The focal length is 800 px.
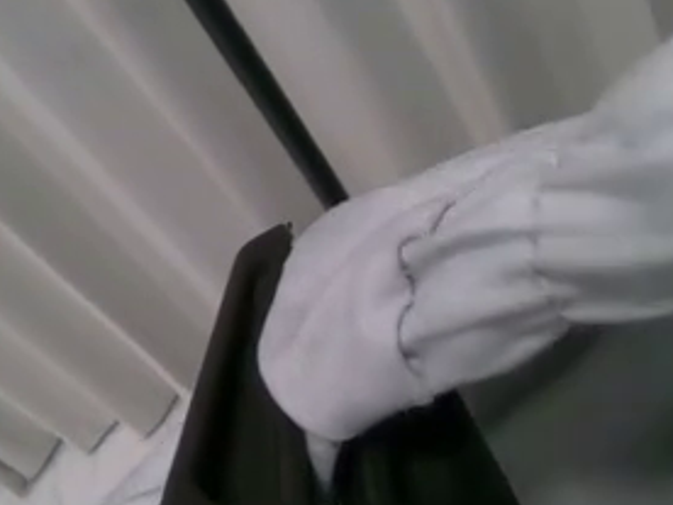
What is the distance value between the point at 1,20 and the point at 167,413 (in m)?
0.903

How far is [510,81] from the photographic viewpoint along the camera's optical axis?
3.989ft

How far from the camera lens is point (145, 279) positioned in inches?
57.16

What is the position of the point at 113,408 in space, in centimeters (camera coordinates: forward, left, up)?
(159.5, 47.0, -33.0)

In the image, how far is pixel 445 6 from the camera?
3.691ft

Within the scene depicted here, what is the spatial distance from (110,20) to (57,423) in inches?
37.11

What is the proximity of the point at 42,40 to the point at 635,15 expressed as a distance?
32.88 inches

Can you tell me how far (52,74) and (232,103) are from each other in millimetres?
276

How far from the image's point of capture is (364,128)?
1.289 metres

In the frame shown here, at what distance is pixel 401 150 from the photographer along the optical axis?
131.7 centimetres

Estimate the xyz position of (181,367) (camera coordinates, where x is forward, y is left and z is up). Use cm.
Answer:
(155.8, 31.6, -23.4)

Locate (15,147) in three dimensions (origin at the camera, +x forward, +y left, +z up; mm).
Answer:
(1229, 523, 170)

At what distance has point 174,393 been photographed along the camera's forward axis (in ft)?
5.358

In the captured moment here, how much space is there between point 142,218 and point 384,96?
0.458 m

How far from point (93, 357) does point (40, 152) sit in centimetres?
47.8

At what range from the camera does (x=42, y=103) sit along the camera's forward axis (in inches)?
45.99

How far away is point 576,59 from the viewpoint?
1224mm

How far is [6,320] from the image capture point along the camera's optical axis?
4.679ft
